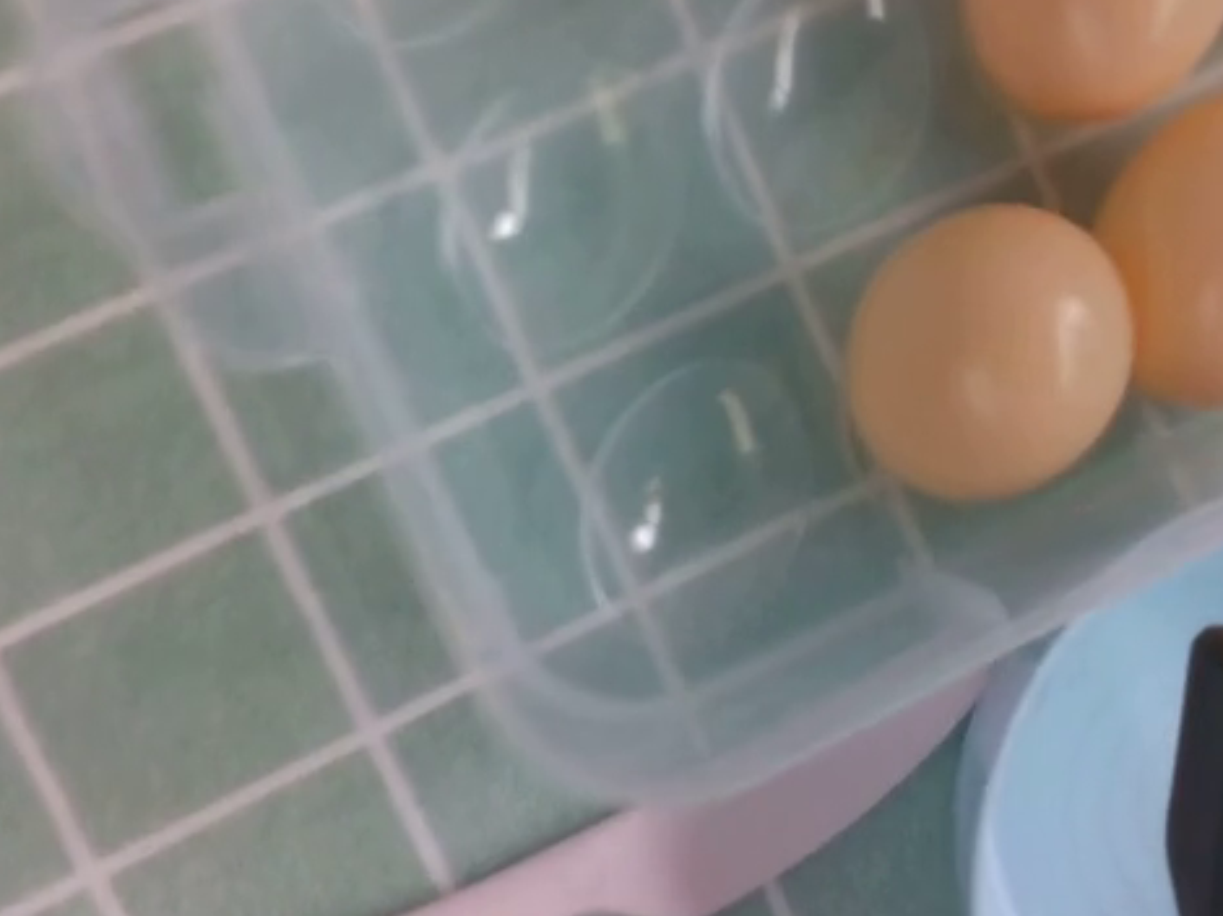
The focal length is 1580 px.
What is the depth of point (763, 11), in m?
0.267
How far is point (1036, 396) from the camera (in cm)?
23.0
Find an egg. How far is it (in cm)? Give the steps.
Position in the image: (990, 344)
Endpoints: (990, 206), (990, 498)
Size in the image = 498 - 206 = 292 px
Actual size ≈ 4.4 cm
Depth = focal length · actual size / size in the image = 1580 · 4.4 / 292 = 23.8 cm
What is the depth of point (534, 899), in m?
0.256
